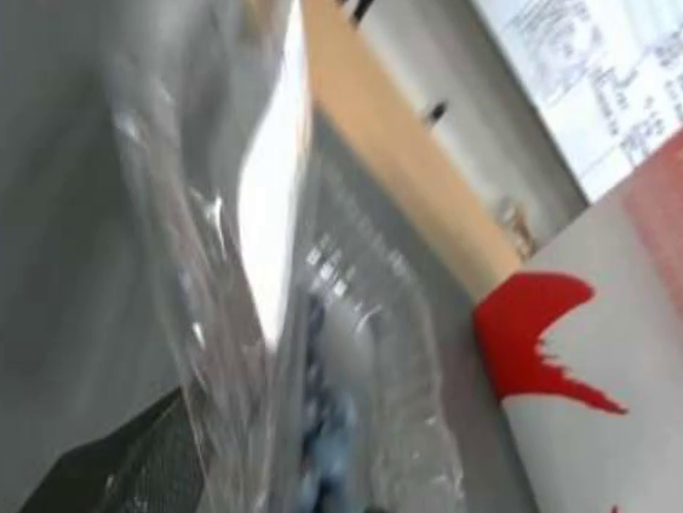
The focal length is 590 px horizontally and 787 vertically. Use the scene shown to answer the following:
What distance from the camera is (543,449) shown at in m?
0.397

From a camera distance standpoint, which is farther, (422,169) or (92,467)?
(422,169)

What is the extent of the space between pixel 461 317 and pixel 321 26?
25.2cm

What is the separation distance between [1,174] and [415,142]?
1.627ft

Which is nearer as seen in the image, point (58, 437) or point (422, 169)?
point (58, 437)

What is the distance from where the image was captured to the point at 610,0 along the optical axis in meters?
2.381

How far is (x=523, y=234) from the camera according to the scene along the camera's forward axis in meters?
3.133

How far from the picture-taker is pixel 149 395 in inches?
7.61

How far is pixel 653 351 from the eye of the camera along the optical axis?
1.162 ft

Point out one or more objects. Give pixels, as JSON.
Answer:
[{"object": "raised lid", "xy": [228, 154]}]

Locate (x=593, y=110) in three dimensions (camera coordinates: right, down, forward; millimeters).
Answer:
(1140, -493, 2596)

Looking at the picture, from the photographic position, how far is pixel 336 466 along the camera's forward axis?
0.208 meters

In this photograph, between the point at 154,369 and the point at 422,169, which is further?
the point at 422,169

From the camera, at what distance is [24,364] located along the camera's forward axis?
0.550 feet

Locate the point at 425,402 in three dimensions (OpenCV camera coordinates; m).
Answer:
(0.049, 0.064, 0.337)

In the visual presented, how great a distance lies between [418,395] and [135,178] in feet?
0.583

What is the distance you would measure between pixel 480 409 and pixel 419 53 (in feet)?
8.151

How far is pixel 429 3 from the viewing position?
264.3 cm
